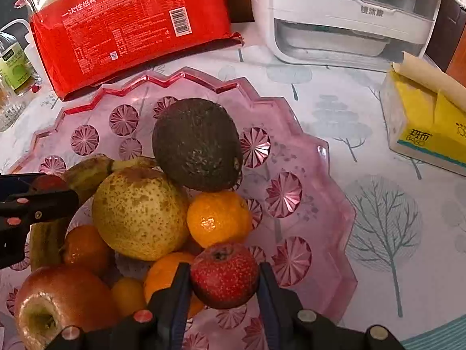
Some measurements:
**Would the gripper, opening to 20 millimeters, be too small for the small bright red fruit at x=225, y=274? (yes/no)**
yes

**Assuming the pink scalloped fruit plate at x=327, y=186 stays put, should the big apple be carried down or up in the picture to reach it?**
up

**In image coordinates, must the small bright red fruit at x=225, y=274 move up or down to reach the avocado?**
up

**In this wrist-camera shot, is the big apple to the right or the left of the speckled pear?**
left

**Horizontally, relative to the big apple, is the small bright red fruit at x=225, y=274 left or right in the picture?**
right

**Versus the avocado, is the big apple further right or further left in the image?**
left

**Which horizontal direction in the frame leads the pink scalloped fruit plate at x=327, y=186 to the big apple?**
left

